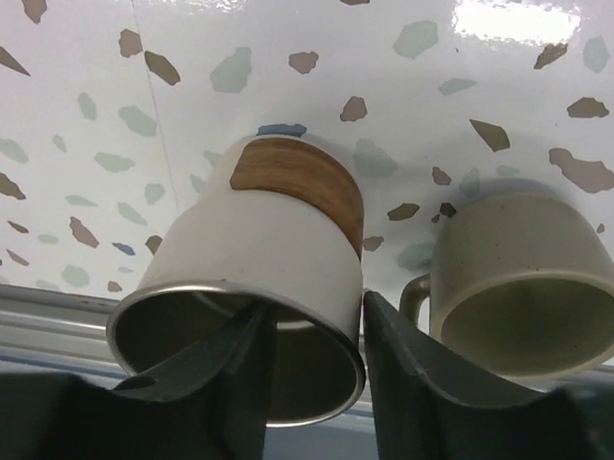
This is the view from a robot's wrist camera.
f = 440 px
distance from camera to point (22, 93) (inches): 6.9
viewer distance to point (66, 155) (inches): 7.6
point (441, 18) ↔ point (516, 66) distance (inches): 1.2
